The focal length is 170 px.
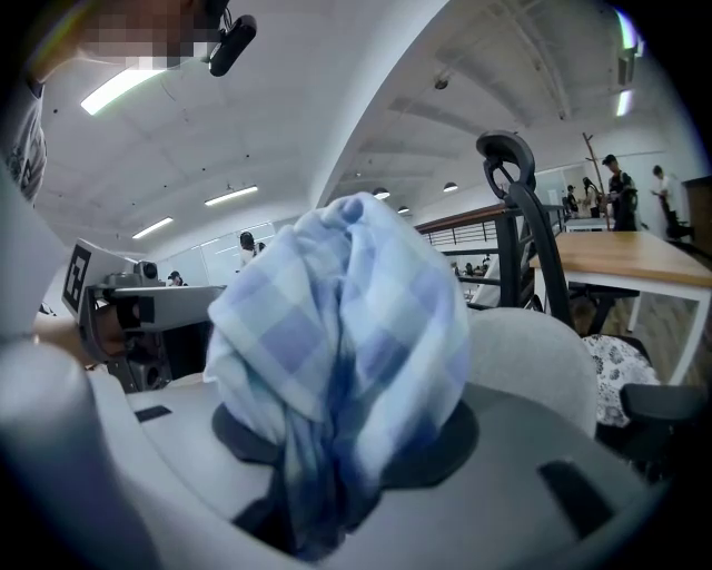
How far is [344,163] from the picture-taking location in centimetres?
201.5

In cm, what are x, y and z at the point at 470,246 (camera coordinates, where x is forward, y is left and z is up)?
(574.2, -475.3, 146.1)

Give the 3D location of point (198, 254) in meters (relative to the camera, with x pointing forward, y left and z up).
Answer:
(3.684, 4.172, 0.806)

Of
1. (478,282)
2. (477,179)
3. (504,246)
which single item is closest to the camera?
(504,246)

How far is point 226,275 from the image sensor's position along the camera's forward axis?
4072 millimetres

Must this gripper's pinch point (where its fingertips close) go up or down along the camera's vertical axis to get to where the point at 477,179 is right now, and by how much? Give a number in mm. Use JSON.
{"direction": "up", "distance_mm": 3420}

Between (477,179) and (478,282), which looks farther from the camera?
(477,179)

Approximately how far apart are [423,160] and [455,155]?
4.050 feet

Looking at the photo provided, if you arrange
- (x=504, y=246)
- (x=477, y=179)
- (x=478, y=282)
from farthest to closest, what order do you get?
1. (x=477, y=179)
2. (x=478, y=282)
3. (x=504, y=246)

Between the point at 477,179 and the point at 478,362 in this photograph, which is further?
the point at 477,179

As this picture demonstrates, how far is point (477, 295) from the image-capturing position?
310.1 cm

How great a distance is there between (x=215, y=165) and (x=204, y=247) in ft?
7.226

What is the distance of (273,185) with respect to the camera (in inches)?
156.60

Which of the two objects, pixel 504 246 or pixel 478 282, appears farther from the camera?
pixel 478 282

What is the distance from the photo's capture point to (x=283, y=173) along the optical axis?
387.9 centimetres

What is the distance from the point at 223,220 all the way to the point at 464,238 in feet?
27.679

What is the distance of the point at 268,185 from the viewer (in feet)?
12.905

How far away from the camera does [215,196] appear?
3548 mm

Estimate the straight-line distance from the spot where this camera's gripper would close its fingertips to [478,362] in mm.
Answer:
264

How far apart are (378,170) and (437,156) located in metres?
2.088

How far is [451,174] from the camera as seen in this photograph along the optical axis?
4.862 meters

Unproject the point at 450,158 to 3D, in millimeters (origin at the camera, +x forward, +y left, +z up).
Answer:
(4558, -3501, 4365)

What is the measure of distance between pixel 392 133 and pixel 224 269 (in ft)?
18.318

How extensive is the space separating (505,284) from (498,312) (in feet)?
2.454

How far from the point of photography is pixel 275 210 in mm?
4216

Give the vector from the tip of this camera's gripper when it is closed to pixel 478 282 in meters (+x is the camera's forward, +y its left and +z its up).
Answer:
(0.788, -0.809, 0.061)
